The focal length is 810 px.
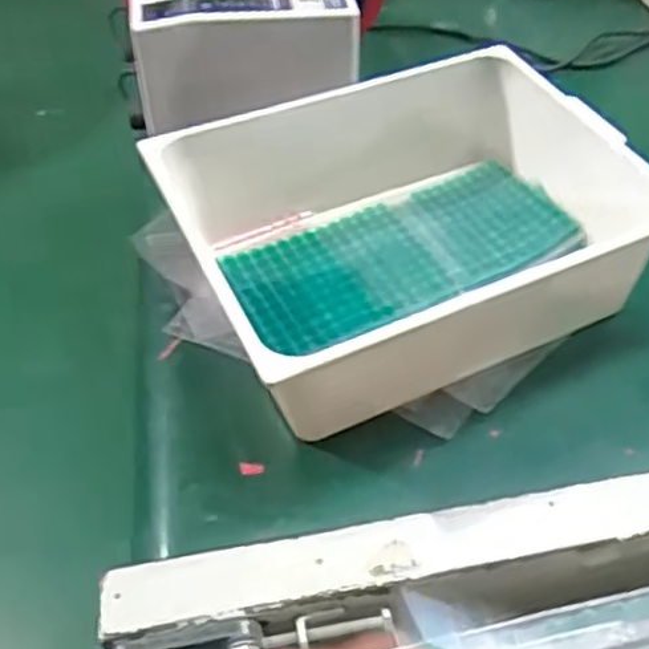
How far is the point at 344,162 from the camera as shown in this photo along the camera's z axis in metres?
0.777

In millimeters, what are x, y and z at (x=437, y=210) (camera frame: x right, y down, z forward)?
(107, -108, 758)

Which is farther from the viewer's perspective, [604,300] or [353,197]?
[353,197]

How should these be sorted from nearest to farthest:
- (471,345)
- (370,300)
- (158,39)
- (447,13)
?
(471,345)
(370,300)
(158,39)
(447,13)

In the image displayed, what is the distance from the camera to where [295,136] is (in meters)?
0.738

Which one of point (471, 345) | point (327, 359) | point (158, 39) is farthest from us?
point (158, 39)

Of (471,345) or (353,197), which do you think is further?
(353,197)

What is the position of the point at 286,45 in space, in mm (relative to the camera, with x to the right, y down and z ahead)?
(-37, -273, 800)

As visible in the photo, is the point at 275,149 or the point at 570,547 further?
the point at 275,149

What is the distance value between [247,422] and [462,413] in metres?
0.162

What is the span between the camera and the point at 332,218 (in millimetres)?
768

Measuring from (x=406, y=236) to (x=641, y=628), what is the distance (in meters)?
0.423

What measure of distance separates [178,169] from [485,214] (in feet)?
0.915

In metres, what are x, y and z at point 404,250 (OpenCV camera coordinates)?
(0.072, -0.067, 0.723)

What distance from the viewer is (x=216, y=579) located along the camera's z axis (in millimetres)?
538

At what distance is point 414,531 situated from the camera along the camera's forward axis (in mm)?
548

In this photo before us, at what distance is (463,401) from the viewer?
61.6 centimetres

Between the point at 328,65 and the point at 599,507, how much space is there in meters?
0.528

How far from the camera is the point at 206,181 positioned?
727mm

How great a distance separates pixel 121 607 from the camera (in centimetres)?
53.2

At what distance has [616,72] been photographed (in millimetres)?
953

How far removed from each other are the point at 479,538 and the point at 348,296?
237 millimetres

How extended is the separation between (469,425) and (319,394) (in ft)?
0.449
